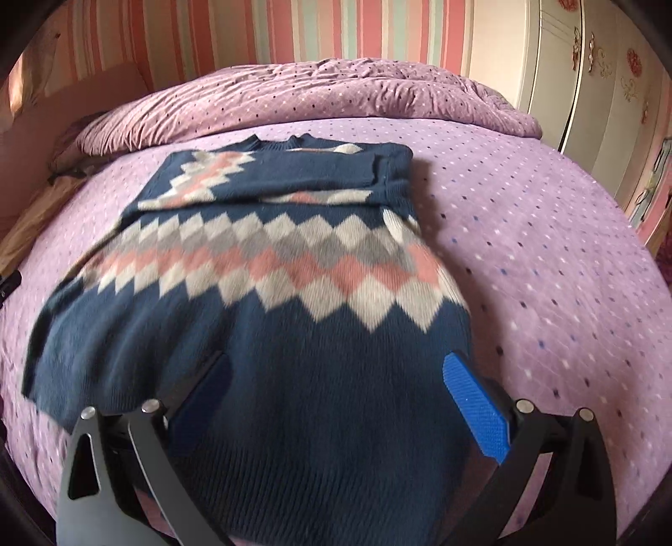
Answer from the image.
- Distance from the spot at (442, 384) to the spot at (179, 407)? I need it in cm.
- ~16.1 centimetres
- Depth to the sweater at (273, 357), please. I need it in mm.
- Close to 185 millimetres.
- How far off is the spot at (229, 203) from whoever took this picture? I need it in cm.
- Roughly 33.8 centimetres.
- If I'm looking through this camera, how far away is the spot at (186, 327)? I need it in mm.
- I'd say 200 millimetres.
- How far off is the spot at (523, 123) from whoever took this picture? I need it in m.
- Roughly 0.626 metres from the viewpoint.
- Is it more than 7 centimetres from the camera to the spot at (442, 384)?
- Yes
